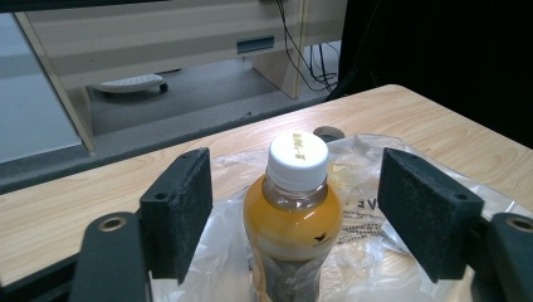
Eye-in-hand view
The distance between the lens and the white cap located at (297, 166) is 0.125 meters.
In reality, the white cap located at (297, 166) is 0.027 meters wide.
